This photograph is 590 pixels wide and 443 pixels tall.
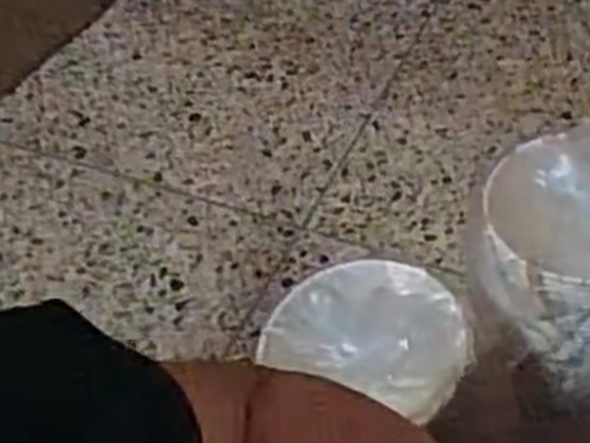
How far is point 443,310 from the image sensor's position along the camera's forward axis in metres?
0.744

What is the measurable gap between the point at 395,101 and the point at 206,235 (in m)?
0.364

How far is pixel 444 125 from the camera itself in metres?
1.522

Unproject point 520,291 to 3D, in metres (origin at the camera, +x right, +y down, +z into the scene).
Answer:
(0.186, 0.059, 0.805)

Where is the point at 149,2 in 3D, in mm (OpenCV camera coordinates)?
(-265, -403, 1850)

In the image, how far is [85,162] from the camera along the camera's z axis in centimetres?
159.8

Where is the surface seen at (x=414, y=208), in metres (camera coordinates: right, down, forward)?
(0.172, -0.018, 1.420)

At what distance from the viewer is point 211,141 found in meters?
1.604

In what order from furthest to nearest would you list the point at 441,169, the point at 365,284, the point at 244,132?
the point at 244,132 → the point at 441,169 → the point at 365,284

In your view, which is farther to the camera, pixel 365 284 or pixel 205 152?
pixel 205 152

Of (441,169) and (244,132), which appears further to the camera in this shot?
(244,132)

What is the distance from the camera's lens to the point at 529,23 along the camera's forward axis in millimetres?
1636

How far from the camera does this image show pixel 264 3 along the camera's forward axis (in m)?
1.825

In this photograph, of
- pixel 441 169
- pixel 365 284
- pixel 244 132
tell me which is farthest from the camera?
pixel 244 132

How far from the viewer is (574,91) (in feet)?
4.985

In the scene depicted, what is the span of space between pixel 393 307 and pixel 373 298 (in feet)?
0.061

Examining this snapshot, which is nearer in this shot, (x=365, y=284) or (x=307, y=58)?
(x=365, y=284)

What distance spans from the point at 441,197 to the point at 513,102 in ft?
0.759

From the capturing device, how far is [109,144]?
1.629m

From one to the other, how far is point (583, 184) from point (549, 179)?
0.031m

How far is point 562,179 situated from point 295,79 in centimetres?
91.4

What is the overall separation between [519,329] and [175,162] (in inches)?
33.24

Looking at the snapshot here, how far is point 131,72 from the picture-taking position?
1.724 meters
